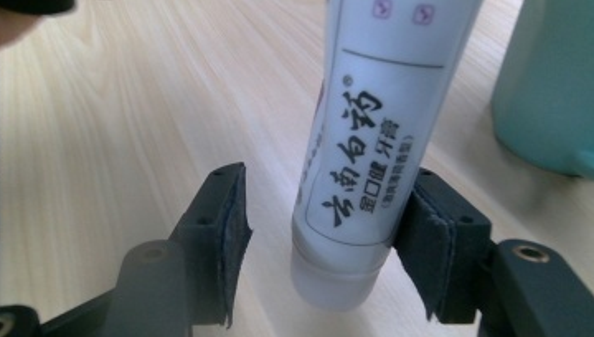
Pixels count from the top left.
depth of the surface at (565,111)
Its depth is about 15.1 cm.
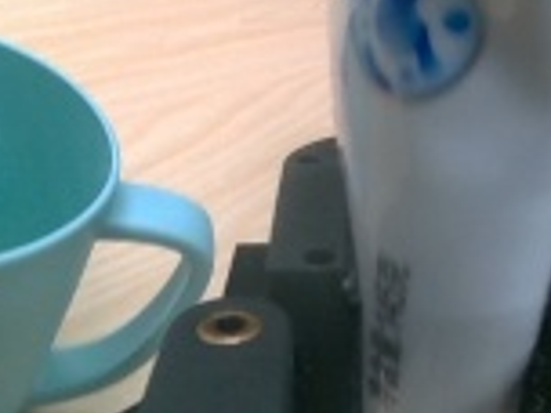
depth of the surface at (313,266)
Its depth is about 8.4 cm.
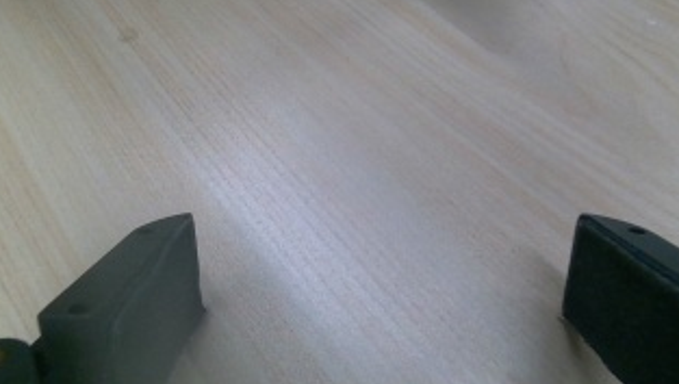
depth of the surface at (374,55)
Its depth is about 14.2 cm.
